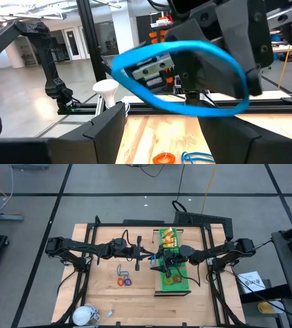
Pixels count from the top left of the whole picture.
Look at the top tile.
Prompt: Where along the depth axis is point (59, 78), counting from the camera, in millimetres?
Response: 659 mm.

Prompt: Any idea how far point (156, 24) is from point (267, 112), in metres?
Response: 2.141 m.

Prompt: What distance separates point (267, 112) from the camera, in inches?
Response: 19.8 in.

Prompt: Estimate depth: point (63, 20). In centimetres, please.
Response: 491.1 cm.

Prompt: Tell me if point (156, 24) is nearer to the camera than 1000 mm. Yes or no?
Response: No.

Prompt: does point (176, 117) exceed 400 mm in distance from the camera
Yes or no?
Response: Yes.

